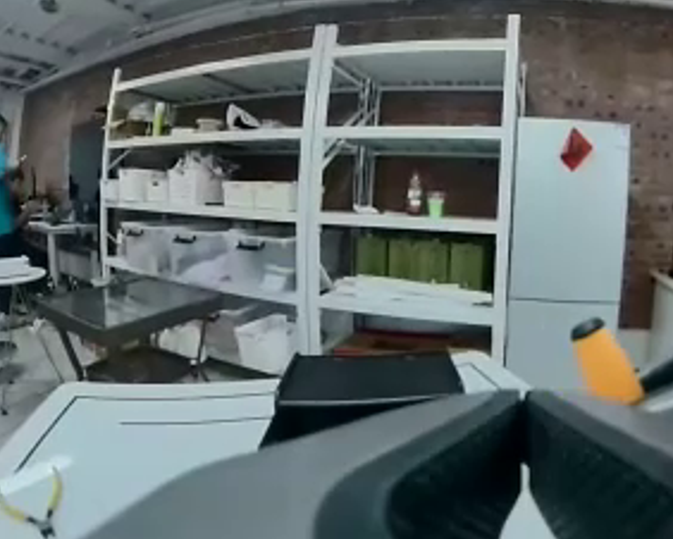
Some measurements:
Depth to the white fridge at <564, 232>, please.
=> 4.4 ft, roughly.
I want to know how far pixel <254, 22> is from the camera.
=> Roughly 9.4 ft.
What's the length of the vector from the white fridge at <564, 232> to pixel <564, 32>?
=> It comes to 4.8 ft.
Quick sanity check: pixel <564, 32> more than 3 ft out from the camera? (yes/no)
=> yes
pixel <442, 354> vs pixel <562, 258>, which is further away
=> That would be pixel <562, 258>.
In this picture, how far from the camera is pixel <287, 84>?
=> Its depth is about 8.2 ft.
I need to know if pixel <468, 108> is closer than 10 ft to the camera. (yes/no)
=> yes
